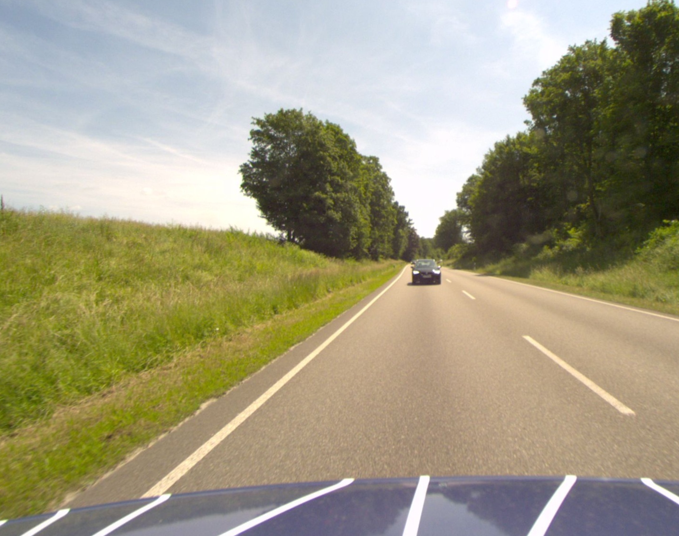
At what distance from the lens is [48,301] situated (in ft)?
34.9

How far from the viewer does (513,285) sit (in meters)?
23.0

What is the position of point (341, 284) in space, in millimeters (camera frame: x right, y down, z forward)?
(330, 860, 22688)

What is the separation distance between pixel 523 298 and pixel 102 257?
563 inches

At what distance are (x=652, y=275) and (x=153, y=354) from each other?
1955cm

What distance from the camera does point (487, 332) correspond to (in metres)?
9.12

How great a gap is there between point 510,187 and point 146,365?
69664mm

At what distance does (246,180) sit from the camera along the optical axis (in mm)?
43546

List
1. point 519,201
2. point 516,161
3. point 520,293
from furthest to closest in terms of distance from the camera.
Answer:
point 519,201 > point 516,161 > point 520,293

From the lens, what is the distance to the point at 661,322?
29.2ft

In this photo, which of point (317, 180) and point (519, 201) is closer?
point (317, 180)

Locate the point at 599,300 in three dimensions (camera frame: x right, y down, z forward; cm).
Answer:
(900, 115, 1343)

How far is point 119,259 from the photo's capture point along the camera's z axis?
15529mm

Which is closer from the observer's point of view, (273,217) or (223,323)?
(223,323)

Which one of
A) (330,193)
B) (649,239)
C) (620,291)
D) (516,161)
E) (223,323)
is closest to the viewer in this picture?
(223,323)

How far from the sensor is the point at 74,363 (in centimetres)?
794

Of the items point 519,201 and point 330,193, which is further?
point 519,201

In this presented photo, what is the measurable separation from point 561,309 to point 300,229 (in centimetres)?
3357

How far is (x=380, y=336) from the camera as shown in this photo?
373 inches

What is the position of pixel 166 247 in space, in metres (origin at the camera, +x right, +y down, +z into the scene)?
(-6.89, -0.89, 19.96)

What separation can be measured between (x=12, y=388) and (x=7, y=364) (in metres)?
0.92

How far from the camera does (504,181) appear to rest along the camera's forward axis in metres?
67.6

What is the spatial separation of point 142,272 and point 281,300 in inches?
150
